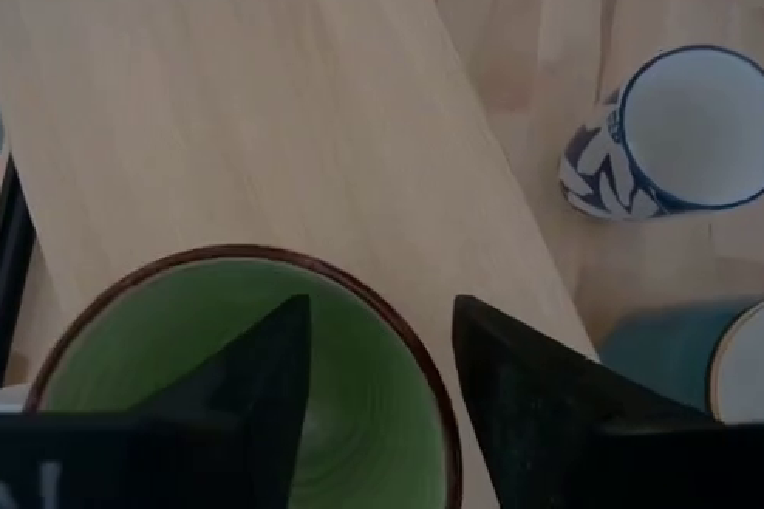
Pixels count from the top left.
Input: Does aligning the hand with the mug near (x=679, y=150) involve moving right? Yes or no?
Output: Yes
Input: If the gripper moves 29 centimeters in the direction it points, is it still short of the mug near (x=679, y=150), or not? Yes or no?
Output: No
